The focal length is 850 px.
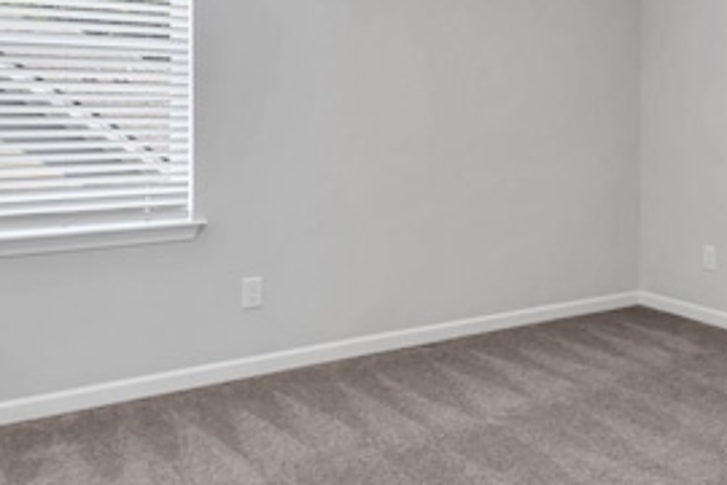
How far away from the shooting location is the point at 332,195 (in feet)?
13.3

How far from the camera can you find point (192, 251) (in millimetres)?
3810

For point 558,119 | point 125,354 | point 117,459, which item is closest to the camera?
point 117,459

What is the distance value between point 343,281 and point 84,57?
145 cm

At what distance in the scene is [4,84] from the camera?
342cm

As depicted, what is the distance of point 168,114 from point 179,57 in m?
0.24

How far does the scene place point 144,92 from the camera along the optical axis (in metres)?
3.63

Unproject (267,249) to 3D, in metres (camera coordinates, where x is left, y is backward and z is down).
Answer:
(0.39, -3.95, 0.01)

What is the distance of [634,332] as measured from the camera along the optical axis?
14.1 feet

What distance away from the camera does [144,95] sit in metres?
3.64

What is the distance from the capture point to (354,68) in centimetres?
400

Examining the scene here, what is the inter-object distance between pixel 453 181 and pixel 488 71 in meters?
0.60

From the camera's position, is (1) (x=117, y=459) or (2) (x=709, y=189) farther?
(2) (x=709, y=189)

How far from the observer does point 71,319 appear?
364cm

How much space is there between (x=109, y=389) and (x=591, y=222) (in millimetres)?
2536

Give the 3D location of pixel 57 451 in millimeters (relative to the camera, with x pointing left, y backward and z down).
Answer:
(989, -3274, 685)

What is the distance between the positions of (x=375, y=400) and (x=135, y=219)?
121cm

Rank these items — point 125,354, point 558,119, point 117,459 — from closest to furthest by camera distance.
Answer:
point 117,459
point 125,354
point 558,119

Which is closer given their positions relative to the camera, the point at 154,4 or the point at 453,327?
the point at 154,4

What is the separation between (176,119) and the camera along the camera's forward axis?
3.72 meters

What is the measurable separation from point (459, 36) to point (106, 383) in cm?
219

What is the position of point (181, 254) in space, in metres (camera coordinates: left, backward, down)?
(0.72, -3.79, 0.03)
